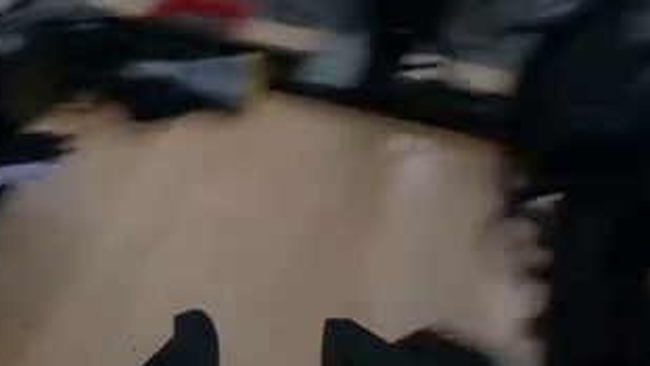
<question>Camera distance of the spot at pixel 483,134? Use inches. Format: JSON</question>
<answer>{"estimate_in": 29.8}</answer>
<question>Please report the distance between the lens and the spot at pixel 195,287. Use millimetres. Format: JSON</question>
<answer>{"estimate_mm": 490}</answer>
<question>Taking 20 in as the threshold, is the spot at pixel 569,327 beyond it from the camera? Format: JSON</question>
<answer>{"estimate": false}</answer>
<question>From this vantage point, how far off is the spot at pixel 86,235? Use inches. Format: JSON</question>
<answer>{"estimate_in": 20.1}</answer>
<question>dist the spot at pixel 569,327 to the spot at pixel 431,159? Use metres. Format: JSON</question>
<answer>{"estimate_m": 0.414}</answer>
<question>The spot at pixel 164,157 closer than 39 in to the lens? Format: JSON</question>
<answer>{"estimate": true}</answer>
